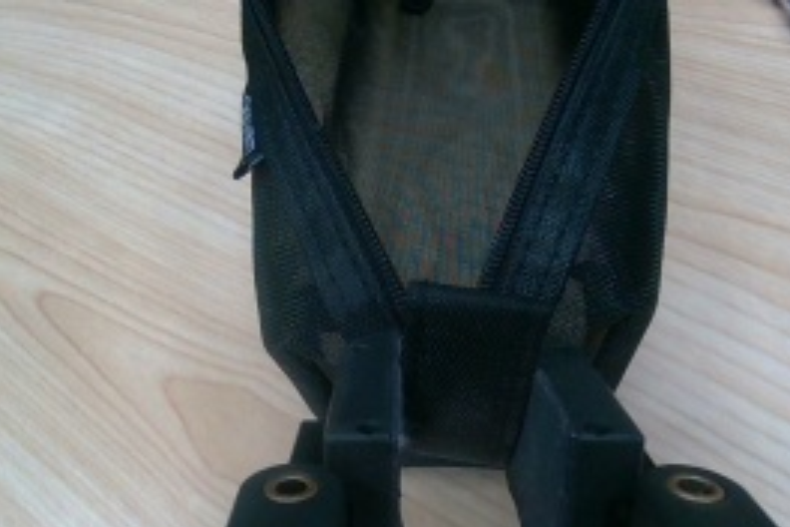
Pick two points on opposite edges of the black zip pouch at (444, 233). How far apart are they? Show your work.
True span ≈ 6.9 cm
Opposite edges: (255, 233), (662, 233)
Span in pixels = 662 - 255 = 407 px
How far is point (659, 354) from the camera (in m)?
0.16
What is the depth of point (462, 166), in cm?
20.3
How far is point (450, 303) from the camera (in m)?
0.09
